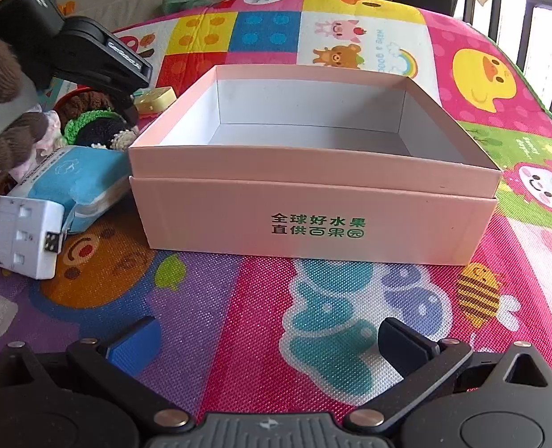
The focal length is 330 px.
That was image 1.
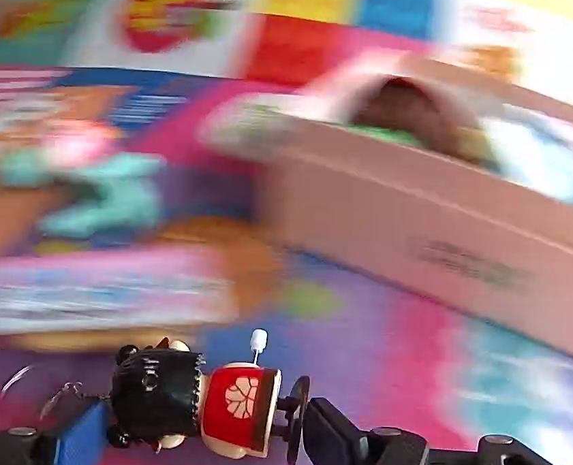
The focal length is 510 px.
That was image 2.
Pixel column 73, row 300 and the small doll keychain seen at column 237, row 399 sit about 0.094 m from each other.
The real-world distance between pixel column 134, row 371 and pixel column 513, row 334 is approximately 0.178 m.
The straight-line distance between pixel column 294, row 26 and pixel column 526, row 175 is 0.358 m.
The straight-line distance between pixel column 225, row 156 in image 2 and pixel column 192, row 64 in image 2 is 0.215 m.
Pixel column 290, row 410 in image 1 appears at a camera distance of 0.121 m.
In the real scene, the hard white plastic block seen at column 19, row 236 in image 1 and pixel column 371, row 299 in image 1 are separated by 0.210 m, point to point.
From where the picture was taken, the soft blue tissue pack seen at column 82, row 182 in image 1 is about 0.191 m away.
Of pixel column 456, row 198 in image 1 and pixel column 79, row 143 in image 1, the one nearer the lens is pixel column 456, row 198 in image 1.
